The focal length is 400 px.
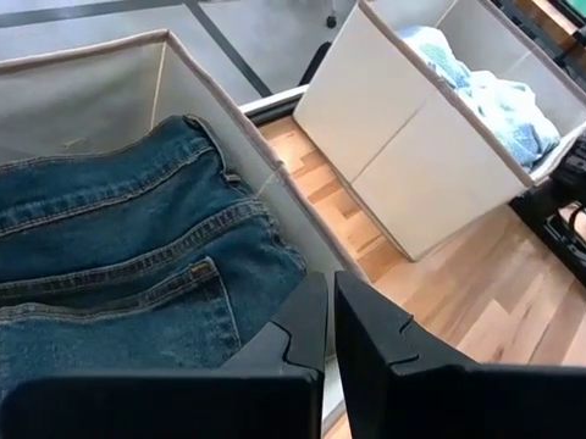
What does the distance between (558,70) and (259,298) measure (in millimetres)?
609

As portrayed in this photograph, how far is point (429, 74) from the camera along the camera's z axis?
436 mm

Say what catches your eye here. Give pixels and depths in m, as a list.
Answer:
- jeans (247, 274): 0.255 m

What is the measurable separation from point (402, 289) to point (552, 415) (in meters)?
0.53

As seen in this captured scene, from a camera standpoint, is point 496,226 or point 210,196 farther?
point 496,226

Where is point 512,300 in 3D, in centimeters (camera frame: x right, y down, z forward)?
(34.0, 12.6, 61.0)

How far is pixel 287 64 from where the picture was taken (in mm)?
2129

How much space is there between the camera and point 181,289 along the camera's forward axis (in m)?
0.26

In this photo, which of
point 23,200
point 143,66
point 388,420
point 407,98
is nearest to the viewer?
point 388,420

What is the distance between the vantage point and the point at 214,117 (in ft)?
0.96

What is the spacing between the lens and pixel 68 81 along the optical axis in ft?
0.91

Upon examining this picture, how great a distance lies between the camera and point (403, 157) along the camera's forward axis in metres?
0.50

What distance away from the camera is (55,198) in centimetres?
23.7

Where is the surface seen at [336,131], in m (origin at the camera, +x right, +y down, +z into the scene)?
(0.061, -0.125, 0.560)

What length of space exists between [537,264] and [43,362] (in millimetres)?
725

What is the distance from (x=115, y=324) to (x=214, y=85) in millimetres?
176

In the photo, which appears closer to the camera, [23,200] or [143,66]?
[23,200]

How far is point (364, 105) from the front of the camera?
510 millimetres
